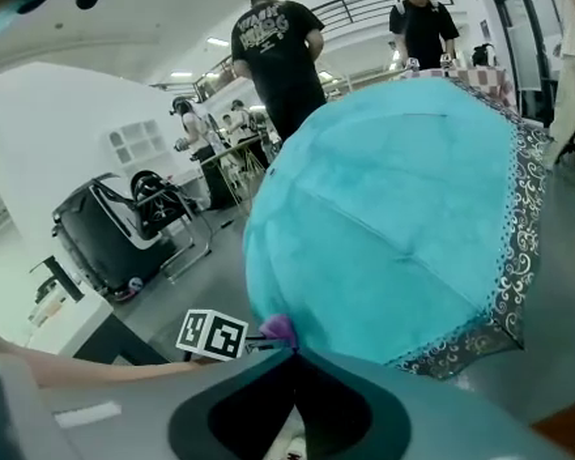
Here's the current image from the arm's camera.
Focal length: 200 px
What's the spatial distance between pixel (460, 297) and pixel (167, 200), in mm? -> 1791
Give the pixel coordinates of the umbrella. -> (407, 226)
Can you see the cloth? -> yes
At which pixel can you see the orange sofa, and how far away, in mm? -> not in the image
